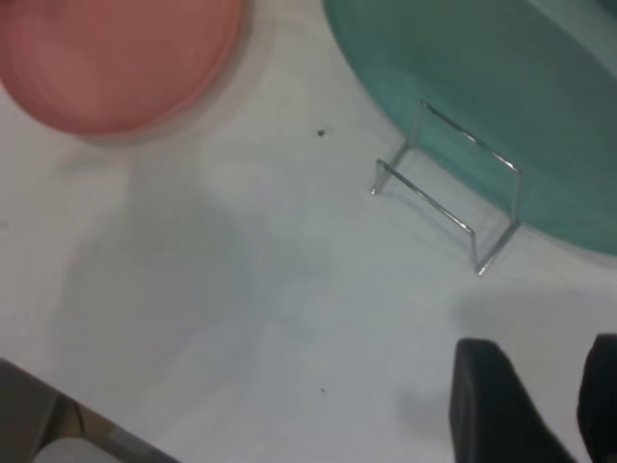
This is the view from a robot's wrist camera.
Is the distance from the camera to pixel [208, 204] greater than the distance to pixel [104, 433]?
No

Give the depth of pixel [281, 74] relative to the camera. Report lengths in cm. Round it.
42 cm

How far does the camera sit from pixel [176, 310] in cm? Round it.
41 cm

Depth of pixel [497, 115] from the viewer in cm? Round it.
32 cm

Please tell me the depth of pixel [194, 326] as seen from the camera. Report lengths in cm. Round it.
41 cm

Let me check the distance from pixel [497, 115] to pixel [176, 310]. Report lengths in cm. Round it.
24 cm

